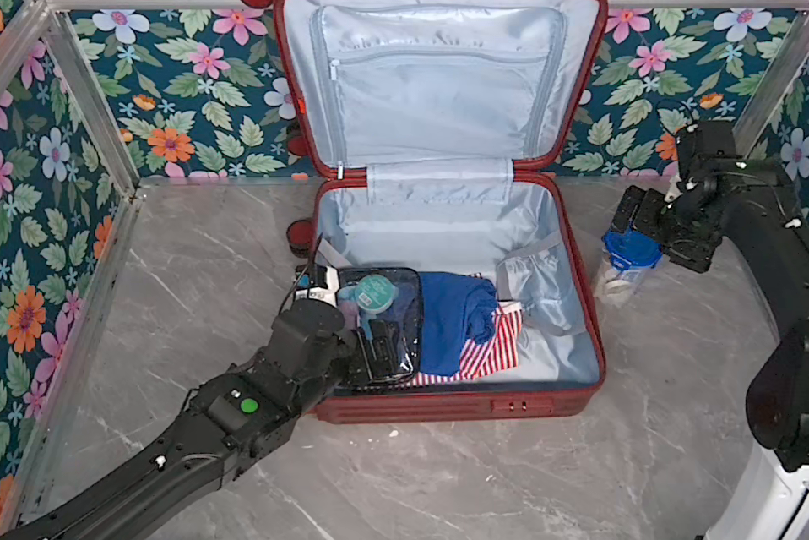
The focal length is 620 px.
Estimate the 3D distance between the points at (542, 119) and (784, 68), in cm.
42.3
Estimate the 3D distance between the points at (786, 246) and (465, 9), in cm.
44.8
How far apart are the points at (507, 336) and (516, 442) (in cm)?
15.3
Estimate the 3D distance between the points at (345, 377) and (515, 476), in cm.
33.3
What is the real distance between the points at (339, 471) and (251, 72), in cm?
66.8
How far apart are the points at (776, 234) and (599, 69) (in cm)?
56.7
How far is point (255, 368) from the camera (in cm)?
60.9
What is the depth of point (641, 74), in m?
1.080
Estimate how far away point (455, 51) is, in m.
0.845
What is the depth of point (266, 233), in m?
1.146
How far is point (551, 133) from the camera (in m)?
1.018
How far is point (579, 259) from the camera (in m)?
1.002
